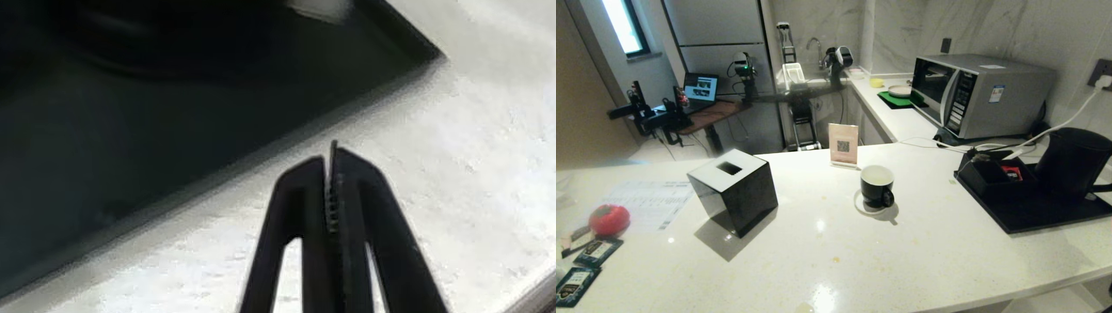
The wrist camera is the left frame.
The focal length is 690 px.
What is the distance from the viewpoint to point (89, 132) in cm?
29.4

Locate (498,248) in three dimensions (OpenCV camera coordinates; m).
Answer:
(0.098, 0.041, 0.302)

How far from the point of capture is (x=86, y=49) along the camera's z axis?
316 millimetres

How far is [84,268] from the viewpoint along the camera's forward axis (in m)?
0.265

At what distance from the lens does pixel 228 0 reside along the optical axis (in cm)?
30.9

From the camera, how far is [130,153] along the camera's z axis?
0.952ft

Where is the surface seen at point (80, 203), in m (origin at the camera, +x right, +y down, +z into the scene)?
(-0.080, 0.019, 0.272)

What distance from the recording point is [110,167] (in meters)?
0.284

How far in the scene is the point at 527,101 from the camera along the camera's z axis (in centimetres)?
35.9

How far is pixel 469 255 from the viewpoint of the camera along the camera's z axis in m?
0.297

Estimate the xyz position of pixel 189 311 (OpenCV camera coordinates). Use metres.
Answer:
(-0.035, 0.061, 0.261)

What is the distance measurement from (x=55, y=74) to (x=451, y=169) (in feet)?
0.620

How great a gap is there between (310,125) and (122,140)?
0.084m

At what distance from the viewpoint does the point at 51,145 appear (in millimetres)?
287

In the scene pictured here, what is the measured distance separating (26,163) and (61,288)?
5.7 cm

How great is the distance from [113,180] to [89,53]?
0.070m

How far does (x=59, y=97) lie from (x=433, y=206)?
0.174 m
